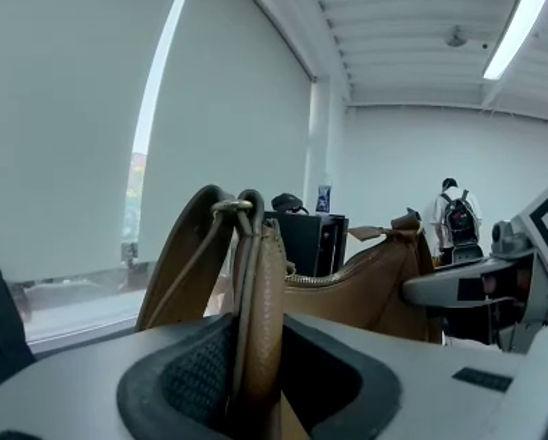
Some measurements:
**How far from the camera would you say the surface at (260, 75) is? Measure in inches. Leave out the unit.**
51.7

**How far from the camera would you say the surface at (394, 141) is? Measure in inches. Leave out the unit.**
109.7

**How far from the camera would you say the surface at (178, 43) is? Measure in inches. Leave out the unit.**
28.6

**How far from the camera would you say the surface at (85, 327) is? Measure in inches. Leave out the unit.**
26.1

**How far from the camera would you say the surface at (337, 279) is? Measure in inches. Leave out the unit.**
6.9

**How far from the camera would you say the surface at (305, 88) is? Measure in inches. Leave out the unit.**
80.0

